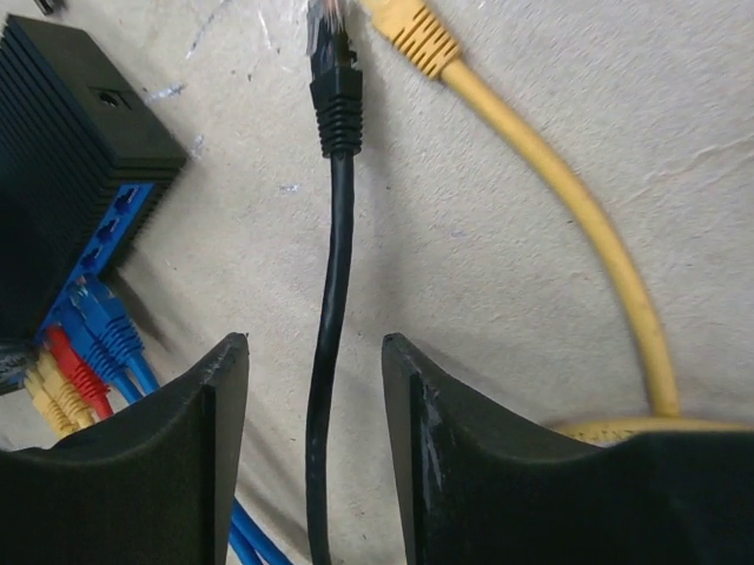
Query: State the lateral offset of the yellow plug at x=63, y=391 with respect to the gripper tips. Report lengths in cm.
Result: 10.2 centimetres left.
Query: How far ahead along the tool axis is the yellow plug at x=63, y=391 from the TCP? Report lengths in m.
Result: 0.029 metres.
